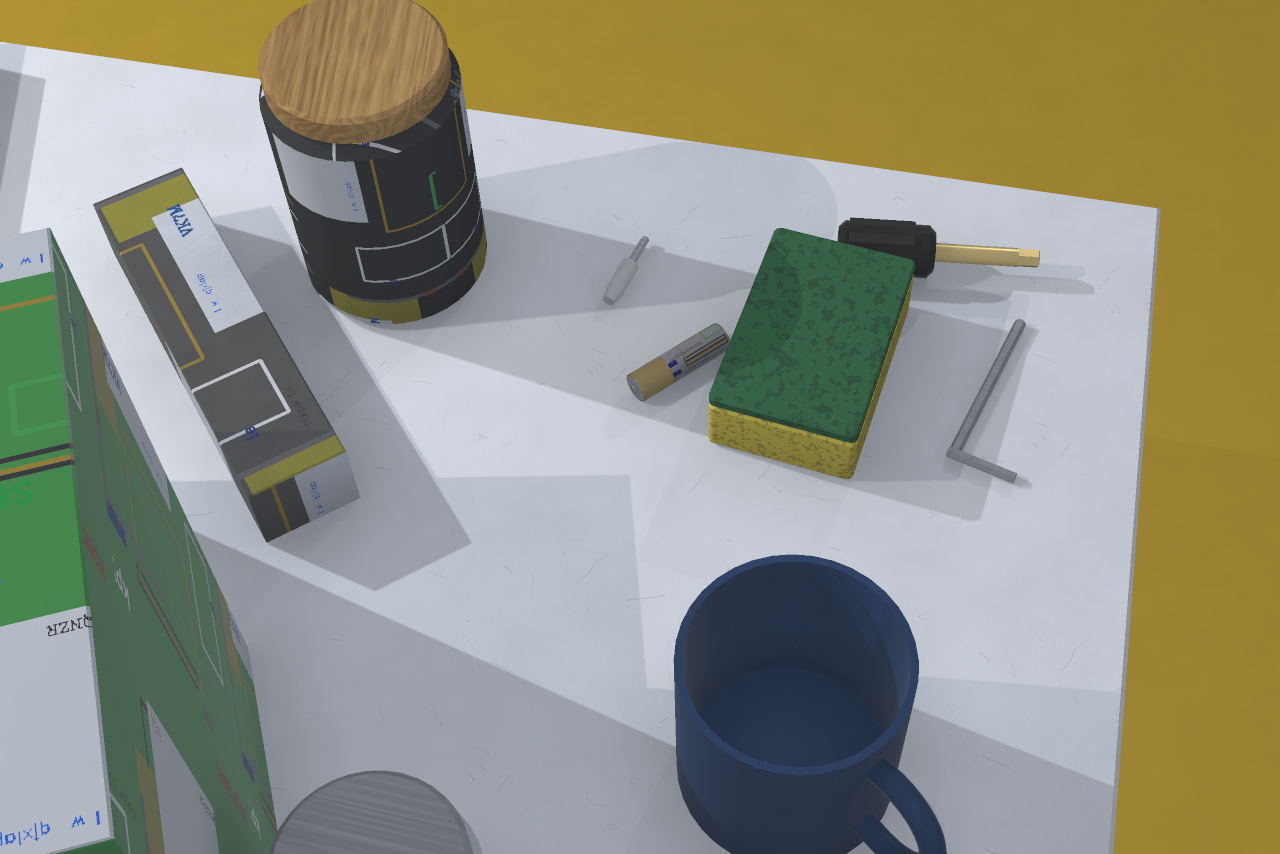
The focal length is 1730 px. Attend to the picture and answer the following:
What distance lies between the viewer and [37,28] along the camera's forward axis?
197.7 centimetres

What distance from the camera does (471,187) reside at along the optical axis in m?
0.788

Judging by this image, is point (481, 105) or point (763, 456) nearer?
point (763, 456)

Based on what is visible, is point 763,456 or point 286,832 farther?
point 763,456

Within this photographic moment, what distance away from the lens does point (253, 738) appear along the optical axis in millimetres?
677

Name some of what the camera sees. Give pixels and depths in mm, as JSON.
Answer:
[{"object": "screwdriver", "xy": [926, 246], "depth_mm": 810}, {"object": "sponge", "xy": [811, 352], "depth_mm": 763}]

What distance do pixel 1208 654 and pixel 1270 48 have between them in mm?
764

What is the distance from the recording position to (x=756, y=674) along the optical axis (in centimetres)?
71.1

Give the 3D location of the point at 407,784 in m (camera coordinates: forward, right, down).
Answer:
(0.547, -0.073, 0.113)

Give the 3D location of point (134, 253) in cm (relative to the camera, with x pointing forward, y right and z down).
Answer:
(80.3, -23.4, -8.0)

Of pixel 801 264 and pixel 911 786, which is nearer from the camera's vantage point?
pixel 911 786

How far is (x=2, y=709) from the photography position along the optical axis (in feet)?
1.372

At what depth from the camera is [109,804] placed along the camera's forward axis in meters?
0.404

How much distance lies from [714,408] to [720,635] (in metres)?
0.124

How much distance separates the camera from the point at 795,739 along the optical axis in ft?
2.278

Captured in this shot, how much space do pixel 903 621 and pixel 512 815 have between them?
0.178 m

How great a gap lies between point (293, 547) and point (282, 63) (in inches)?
8.17

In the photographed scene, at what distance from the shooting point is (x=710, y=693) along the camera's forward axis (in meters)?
0.704
